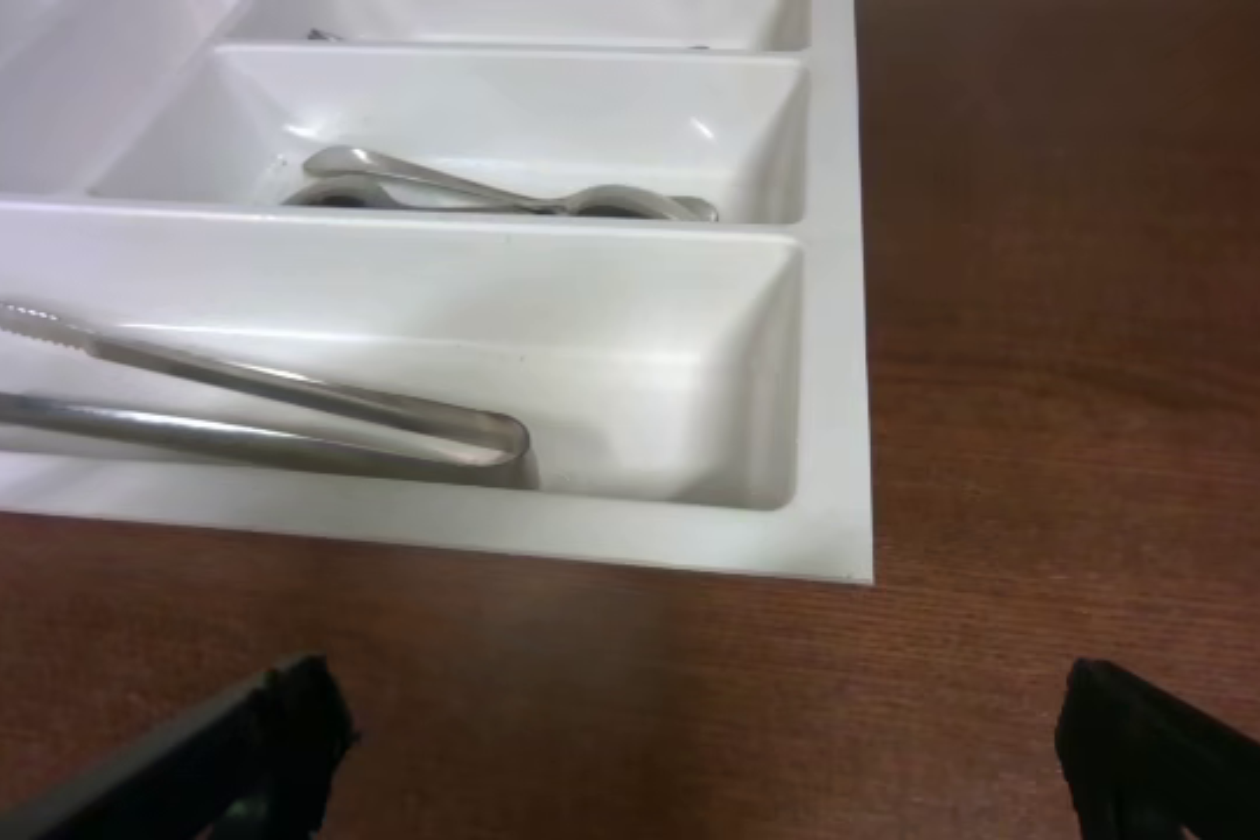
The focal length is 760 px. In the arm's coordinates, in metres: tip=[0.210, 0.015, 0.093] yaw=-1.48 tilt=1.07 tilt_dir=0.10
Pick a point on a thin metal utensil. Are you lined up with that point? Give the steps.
Thin metal utensil: pixel (271, 446)
Spot straight below the gripper: (702, 828)
Gap right in the picture ≈ -0.140 m
Gap up in the picture ≈ 0.108 m
Picture right, in the arm's axes = (cos(yaw), sin(yaw)) = (cos(-1.48), sin(-1.48)) = (0.091, -0.996)
Picture up, in the arm's axes = (-sin(yaw), cos(yaw)) = (0.996, 0.091)
Move = gap right * picture right + gap up * picture up = -0.140 * (0.091, -0.996) + 0.108 * (0.996, 0.091) = (0.095, 0.149) m
New position = tip + move = (0.210, 0.015) + (0.095, 0.149) = (0.305, 0.164) m
Length of the move = sqrt(0.095^2 + 0.149^2) = 0.177 m
Lined up (within 0.02 m)? 0.177 >= 0.02, so no
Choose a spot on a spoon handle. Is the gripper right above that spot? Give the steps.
Spoon handle: pixel (339, 159)
Spot straight below the gripper: (702, 828)
Gap right in the picture ≈ -0.155 m
Gap up in the picture ≈ 0.250 m
Picture right, in the arm's axes = (cos(yaw), sin(yaw)) = (cos(-1.48), sin(-1.48)) = (0.091, -0.996)
Picture up, in the arm's axes = (-sin(yaw), cos(yaw)) = (0.996, 0.091)
Move = gap right * picture right + gap up * picture up = -0.155 * (0.091, -0.996) + 0.250 * (0.996, 0.091) = (0.235, 0.177) m
New position = tip + move = (0.210, 0.015) + (0.235, 0.177) = (0.445, 0.192) m
Length of the move = sqrt(0.235^2 + 0.177^2) = 0.294 m
Lined up (within 0.02 m)? 0.294 >= 0.02, so no
